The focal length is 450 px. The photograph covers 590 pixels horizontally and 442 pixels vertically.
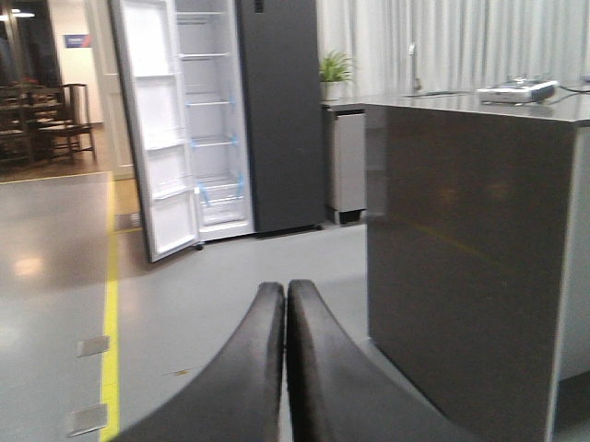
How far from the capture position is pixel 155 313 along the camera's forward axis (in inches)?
80.12

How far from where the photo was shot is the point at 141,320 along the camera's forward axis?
6.519ft

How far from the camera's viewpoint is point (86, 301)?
2.201 metres

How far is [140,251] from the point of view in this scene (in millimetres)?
2785

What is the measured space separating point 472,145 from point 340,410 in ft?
3.733

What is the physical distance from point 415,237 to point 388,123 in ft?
1.174

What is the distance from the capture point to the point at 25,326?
2.007 m

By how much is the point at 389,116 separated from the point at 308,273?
1.147 metres

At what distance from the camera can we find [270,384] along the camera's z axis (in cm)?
7.2

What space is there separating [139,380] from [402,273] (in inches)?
38.30

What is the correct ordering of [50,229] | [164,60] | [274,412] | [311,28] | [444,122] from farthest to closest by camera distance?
1. [50,229]
2. [311,28]
3. [164,60]
4. [444,122]
5. [274,412]

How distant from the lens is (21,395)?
1554 millimetres

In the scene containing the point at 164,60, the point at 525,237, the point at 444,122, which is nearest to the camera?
the point at 525,237

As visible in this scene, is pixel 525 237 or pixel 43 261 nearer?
pixel 525 237

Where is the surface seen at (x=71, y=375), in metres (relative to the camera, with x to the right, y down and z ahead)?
(-0.765, 0.632, 1.647)

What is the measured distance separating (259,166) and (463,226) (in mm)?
1735

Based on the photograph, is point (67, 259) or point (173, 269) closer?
point (173, 269)

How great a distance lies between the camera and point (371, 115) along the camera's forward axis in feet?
4.925

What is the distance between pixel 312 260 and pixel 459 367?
1.280 meters

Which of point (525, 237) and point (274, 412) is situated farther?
point (525, 237)

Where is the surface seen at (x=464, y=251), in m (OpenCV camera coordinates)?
(0.464, 0.137, 1.189)

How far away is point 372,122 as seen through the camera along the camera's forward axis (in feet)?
4.946

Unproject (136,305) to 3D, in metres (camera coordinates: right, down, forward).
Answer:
(-0.686, 0.492, 2.124)
